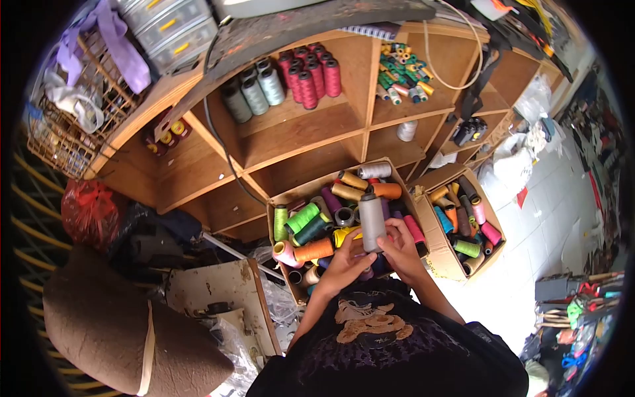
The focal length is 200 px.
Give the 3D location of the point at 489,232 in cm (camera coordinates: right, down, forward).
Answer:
(69.5, 11.9, 62.6)

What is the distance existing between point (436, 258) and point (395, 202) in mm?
325

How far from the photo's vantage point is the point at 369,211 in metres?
0.368

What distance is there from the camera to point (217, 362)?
33.3cm

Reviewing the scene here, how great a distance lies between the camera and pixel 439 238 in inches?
24.72

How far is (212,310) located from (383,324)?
558 mm

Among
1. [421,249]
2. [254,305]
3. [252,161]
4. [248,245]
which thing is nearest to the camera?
[252,161]

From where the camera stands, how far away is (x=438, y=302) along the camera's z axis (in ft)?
1.016

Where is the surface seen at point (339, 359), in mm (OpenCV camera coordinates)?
(22, 197, 200)

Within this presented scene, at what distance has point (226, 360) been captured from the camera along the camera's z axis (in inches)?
14.24

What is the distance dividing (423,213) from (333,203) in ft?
1.155

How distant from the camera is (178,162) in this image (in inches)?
20.49

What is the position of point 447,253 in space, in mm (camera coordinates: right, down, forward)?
(454, 181, 621)

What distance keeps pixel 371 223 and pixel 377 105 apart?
1.191ft

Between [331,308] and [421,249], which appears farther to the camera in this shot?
[421,249]

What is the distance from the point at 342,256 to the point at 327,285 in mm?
61

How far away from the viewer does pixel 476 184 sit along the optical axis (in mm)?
675

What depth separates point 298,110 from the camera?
1.720ft

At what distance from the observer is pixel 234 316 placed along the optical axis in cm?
52.0

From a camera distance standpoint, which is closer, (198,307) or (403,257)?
(403,257)

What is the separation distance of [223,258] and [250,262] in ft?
1.523

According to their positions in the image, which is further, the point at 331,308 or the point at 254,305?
the point at 254,305

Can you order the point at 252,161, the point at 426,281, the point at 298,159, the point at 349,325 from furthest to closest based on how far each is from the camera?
the point at 298,159
the point at 252,161
the point at 426,281
the point at 349,325
